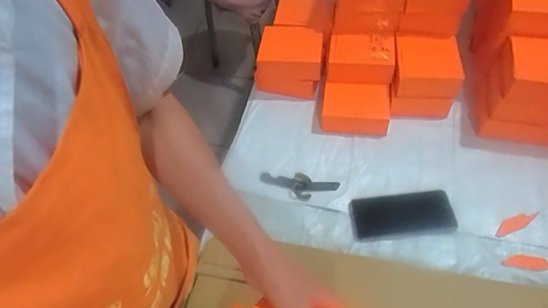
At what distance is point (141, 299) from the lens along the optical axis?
1.184 feet

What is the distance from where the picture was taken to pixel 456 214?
69.0 cm

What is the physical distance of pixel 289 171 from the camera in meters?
0.77

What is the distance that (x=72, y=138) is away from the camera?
21.8cm

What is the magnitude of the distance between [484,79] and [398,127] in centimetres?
18.8

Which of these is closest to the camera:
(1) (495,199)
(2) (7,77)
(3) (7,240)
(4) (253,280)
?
(2) (7,77)

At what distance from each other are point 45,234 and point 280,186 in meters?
0.56

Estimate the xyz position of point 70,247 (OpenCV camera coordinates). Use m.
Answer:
(-0.114, 0.053, 0.227)

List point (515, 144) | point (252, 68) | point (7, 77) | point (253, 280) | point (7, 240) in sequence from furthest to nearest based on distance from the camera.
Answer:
1. point (252, 68)
2. point (515, 144)
3. point (253, 280)
4. point (7, 240)
5. point (7, 77)

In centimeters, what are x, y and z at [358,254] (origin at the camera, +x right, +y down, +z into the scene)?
(13.4, 15.9, 63.9)

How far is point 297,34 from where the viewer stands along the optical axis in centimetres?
85.3

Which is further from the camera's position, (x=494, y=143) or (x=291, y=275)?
(x=494, y=143)

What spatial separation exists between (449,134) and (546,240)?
0.807 feet

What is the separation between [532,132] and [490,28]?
0.23 metres

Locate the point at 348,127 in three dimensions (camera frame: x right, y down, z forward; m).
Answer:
(0.149, -0.052, 0.806)

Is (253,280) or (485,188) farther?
(485,188)

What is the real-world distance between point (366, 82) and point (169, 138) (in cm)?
51.0

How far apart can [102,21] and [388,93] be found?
0.63 metres

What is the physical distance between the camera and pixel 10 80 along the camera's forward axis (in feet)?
0.54

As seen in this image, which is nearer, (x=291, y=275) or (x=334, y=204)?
(x=291, y=275)

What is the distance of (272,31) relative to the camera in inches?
34.02

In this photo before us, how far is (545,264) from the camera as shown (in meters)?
0.62

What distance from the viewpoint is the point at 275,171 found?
2.547ft
